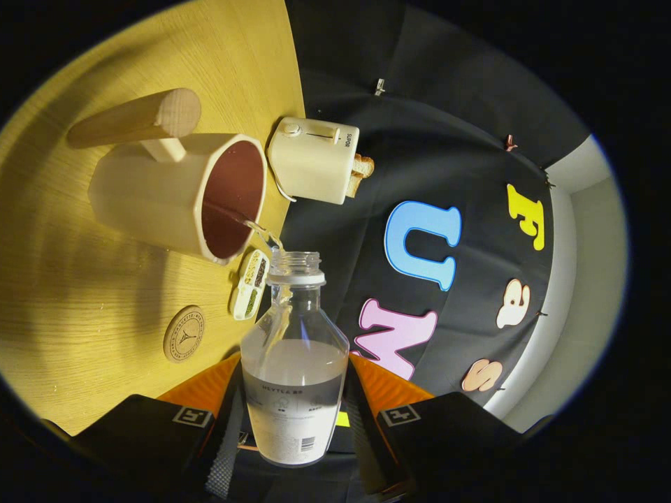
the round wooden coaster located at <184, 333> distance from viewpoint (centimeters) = 20.4
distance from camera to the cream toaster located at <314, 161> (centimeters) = 37.8
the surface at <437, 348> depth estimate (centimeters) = 71.5
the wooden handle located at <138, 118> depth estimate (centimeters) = 3.6
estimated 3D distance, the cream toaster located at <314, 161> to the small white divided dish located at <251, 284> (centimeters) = 28.0
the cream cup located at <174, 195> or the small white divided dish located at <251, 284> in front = cream cup
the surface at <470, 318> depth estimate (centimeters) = 74.2
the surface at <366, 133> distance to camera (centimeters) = 82.6
